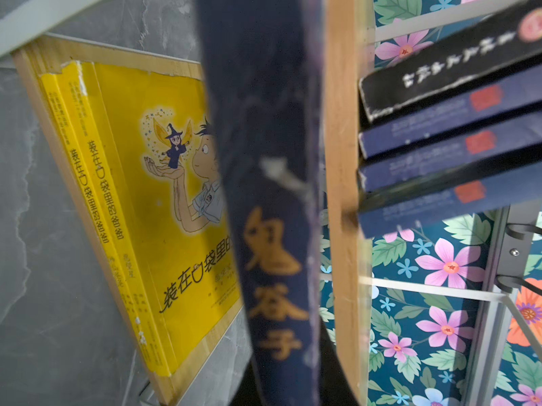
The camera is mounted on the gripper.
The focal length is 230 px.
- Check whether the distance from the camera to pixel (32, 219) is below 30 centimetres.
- yes
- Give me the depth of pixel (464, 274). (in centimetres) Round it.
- 35 centimetres
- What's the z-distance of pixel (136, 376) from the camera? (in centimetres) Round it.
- 24 centimetres
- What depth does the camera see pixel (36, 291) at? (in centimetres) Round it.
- 17 centimetres
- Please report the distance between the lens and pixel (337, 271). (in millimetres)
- 94 millimetres
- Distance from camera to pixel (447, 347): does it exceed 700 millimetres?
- no
